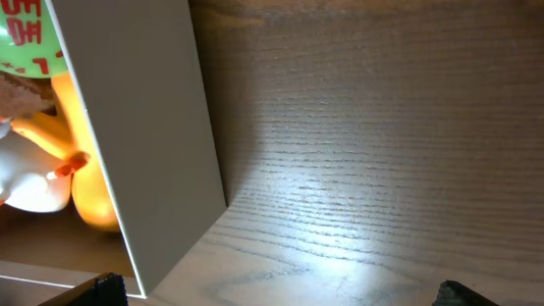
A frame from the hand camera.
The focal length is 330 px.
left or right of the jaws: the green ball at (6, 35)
Left.
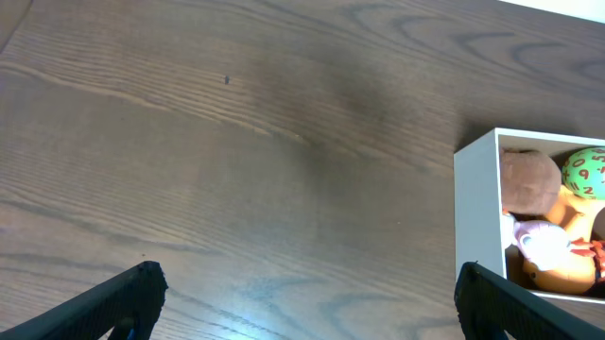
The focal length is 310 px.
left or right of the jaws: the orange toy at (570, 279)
Right.
